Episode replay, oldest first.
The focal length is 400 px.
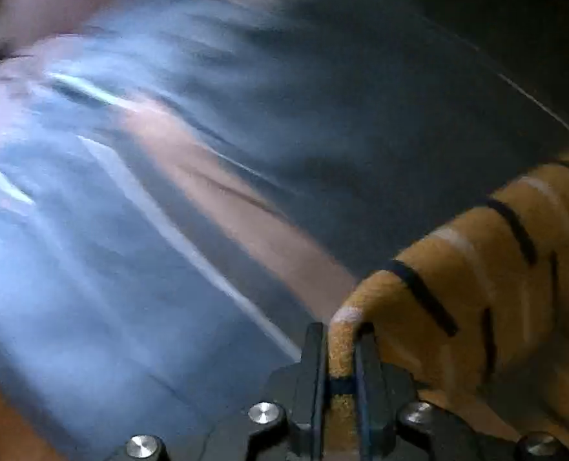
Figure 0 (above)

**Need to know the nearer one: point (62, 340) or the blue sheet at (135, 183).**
Looks like point (62, 340).

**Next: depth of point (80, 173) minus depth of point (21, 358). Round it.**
Roughly 0.04 meters farther from the camera.

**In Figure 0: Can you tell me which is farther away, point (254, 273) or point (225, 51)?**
My answer is point (225, 51).

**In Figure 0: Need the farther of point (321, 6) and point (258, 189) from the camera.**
Point (321, 6) is the farther one.

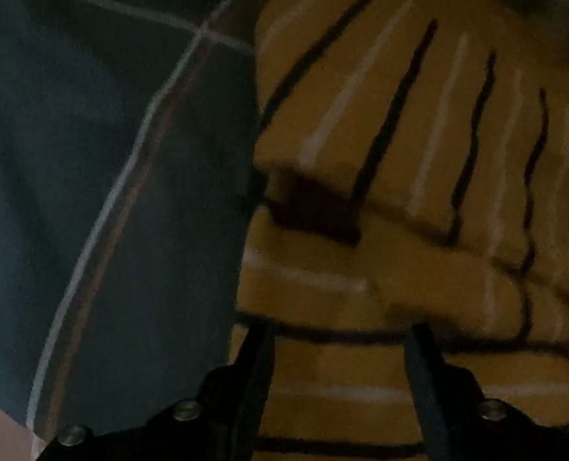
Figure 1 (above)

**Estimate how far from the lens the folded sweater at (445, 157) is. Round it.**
It's about 0.16 meters away.

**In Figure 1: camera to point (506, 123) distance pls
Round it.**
The depth is 0.18 meters.

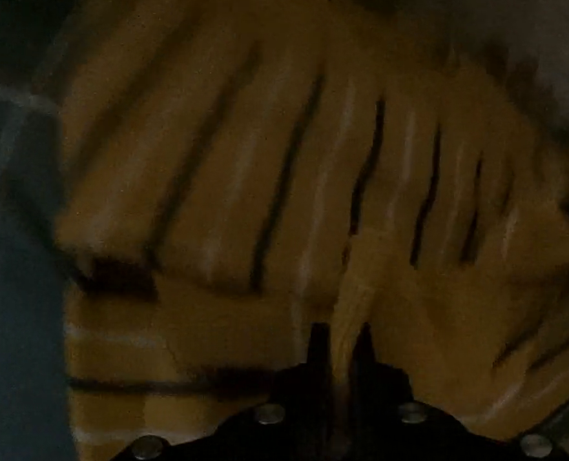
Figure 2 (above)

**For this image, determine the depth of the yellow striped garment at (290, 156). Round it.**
0.18 meters, roughly.

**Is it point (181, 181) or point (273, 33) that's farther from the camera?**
It would be point (273, 33).

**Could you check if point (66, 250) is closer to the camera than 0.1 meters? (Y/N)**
N

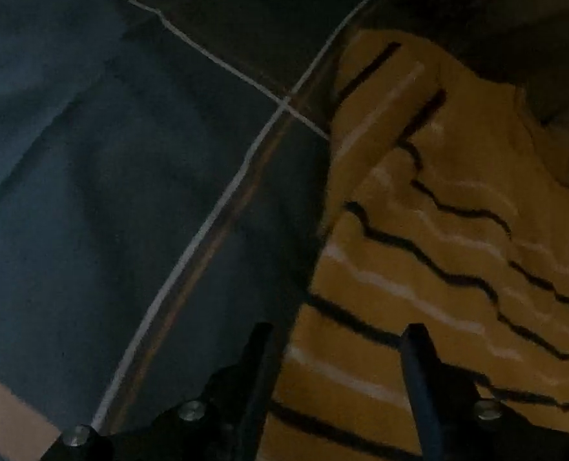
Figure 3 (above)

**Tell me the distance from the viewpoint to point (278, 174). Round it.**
It's about 0.18 meters away.

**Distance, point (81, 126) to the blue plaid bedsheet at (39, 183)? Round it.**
The distance is about 0.03 meters.

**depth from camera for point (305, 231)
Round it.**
The depth is 0.17 meters.

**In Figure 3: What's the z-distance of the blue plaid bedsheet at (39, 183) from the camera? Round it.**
Looks like 0.13 meters.

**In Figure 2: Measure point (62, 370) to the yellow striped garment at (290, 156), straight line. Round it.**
The distance is about 0.14 meters.

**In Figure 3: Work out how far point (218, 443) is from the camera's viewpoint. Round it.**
Roughly 0.07 meters from the viewpoint.

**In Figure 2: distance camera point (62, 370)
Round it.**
It's roughly 0.13 meters from the lens.

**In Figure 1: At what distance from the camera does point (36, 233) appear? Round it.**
That's 0.14 meters.

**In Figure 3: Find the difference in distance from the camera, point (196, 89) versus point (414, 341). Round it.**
0.07 meters.

